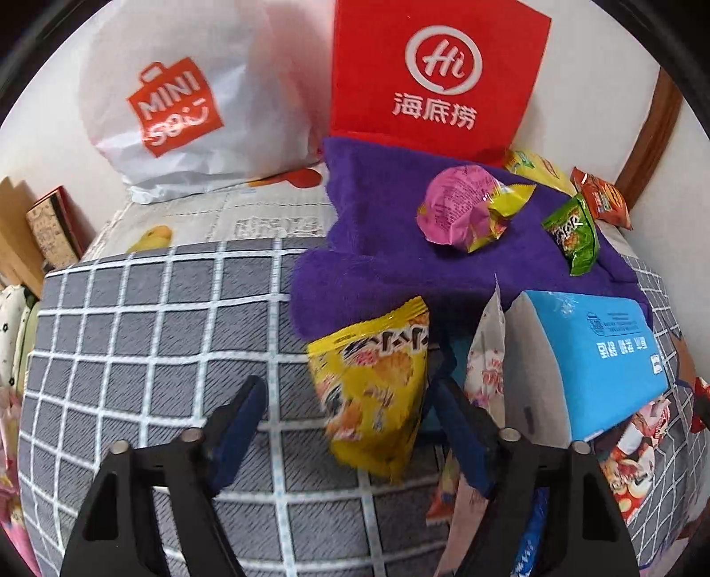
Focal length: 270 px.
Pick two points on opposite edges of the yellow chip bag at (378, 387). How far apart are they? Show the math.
True span ~ 4.6 cm
Endpoints: (313, 385), (425, 390)
Apparent span = sqrt((425 - 313)**2 + (390 - 385)**2) = 112 px
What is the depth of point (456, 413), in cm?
8.7
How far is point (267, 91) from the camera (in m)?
0.19
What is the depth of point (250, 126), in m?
0.21
